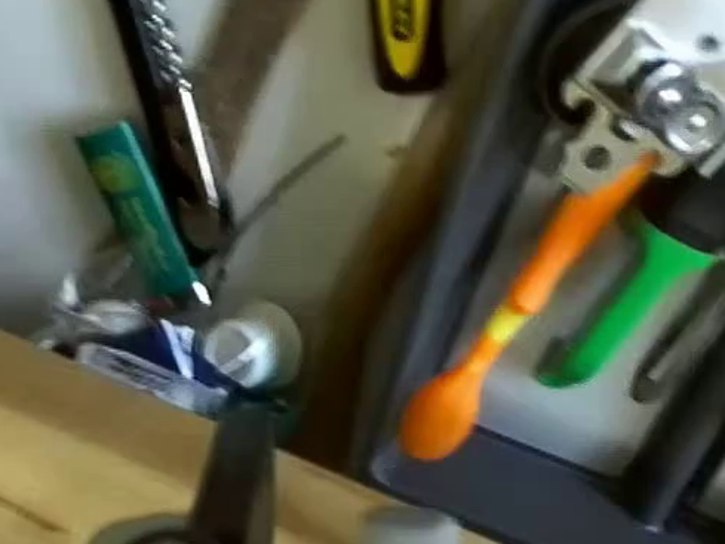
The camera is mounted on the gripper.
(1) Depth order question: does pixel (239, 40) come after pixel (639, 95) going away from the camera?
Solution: yes
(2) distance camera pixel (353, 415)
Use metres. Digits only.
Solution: 0.428
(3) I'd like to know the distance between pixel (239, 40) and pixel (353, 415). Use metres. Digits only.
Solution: 0.149
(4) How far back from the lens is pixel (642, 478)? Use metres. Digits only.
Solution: 0.415
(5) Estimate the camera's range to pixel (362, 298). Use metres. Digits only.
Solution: 0.425
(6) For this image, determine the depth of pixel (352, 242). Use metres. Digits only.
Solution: 0.420
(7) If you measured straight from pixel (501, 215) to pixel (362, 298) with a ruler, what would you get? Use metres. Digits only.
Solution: 0.077
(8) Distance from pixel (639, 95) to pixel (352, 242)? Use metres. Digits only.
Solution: 0.145
